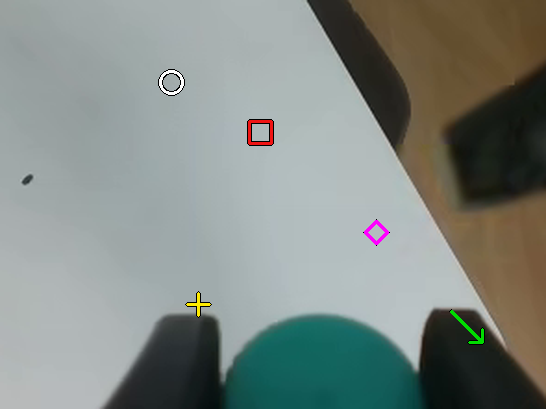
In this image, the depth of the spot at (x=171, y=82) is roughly 0.601m.
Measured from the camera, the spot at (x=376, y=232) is 0.691m away.
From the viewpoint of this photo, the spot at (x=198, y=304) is 0.545m away.
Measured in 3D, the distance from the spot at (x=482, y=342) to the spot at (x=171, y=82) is 0.501m.
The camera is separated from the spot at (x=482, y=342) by 0.112m.
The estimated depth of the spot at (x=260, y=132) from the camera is 0.643m.
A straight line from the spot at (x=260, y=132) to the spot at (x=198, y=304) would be 0.135m long.
